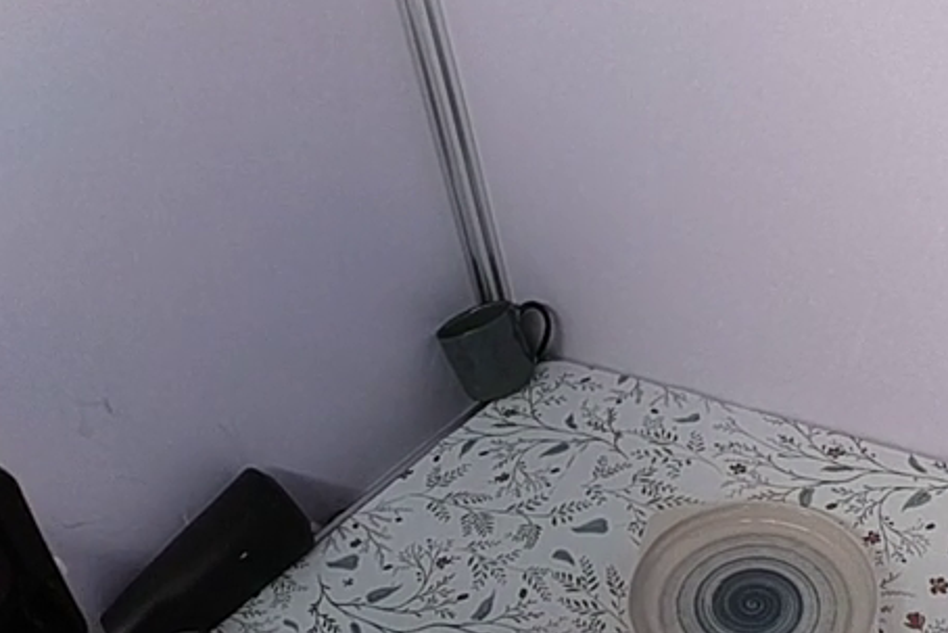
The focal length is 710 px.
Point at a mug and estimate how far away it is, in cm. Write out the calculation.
Location: (489, 352)
Edges: (453, 369), (552, 320)
Size in pixels = √((552 − 453)² + (369 − 320)²) = 110 px
Physical size ≈ 12.7 cm
Depth = focal length × physical size / size in pixels = 710 × 12.7 / 110 = 82.0 cm
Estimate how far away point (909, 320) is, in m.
0.521
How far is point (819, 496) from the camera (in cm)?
56.9
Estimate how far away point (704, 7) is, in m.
0.486
